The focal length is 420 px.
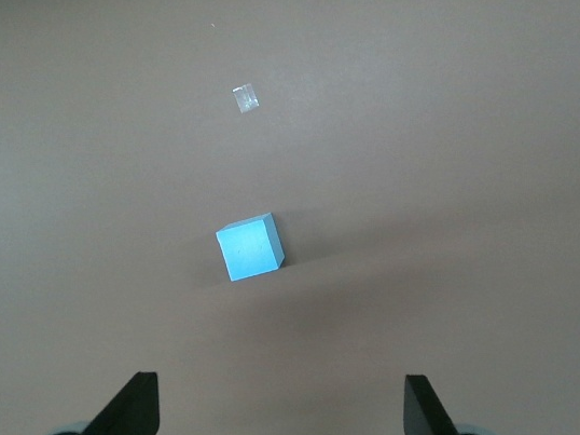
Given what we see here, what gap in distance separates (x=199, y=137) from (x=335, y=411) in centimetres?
39.5

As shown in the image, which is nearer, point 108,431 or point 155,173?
point 108,431

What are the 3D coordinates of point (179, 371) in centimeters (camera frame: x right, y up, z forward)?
(-14.8, -20.7, 56.2)

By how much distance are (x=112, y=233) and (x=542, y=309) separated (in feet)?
1.794

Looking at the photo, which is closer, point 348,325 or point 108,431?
point 108,431

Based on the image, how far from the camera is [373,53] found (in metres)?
0.464

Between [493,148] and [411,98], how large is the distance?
0.362ft

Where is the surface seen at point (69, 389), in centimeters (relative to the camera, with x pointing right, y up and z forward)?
(-29.9, -23.3, 57.4)

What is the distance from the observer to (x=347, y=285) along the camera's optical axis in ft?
1.703

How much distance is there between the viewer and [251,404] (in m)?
0.560

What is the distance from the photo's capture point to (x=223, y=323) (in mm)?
544

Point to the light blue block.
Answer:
[251, 248]

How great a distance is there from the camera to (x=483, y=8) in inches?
17.39

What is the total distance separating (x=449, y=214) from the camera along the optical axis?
0.489 metres

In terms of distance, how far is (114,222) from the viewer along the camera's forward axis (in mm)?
530

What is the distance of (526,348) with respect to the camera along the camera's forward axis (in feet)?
1.682

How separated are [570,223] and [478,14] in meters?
0.264
